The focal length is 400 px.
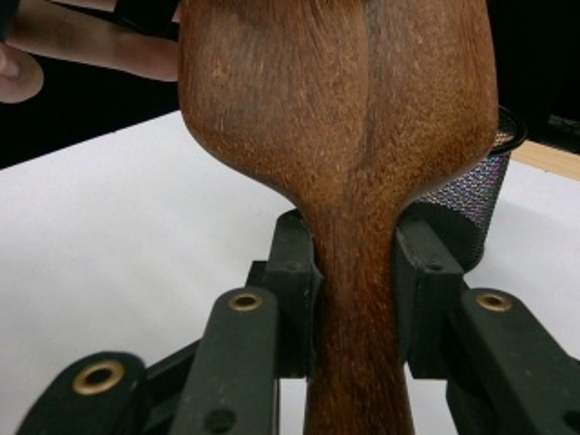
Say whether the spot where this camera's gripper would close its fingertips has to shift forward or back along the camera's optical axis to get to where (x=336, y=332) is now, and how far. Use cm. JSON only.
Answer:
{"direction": "back", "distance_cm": 3.4}

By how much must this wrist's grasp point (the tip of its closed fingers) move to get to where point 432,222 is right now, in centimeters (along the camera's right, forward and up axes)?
(7.1, 12.4, 0.4)

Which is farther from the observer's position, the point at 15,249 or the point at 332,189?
the point at 15,249

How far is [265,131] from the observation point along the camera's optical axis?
7.9 centimetres

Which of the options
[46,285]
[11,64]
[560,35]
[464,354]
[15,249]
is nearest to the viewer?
[464,354]

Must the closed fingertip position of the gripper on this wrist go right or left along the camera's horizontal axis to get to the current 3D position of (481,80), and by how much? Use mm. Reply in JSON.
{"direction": "right", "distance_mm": 22}

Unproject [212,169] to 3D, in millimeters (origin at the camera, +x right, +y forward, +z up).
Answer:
(-75, 394, 47)

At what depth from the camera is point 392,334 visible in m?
0.077

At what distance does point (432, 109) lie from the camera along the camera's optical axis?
0.074 meters

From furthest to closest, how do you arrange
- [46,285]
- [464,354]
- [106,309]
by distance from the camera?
[46,285] → [106,309] → [464,354]

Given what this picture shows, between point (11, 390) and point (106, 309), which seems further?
point (106, 309)

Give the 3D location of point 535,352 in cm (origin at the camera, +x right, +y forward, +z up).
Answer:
(3.5, 5.4, -2.0)

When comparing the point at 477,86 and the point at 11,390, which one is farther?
the point at 11,390

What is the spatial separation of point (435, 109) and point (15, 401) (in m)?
0.249

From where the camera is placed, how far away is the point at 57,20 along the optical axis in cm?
16.0

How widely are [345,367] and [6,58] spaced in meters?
0.145

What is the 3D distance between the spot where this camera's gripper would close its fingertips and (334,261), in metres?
0.033

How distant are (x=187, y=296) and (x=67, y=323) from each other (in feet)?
0.239

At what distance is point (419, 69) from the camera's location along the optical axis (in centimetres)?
7.4

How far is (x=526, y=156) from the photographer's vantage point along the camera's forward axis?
1.354 ft

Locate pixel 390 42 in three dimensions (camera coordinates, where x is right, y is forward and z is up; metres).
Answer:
(0.019, 0.074, 0.034)

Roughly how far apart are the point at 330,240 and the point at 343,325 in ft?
0.056

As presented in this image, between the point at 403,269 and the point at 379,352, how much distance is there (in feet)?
0.055

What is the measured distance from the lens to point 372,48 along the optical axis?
0.075 meters

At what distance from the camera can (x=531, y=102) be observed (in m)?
1.439

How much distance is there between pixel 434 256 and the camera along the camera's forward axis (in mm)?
74
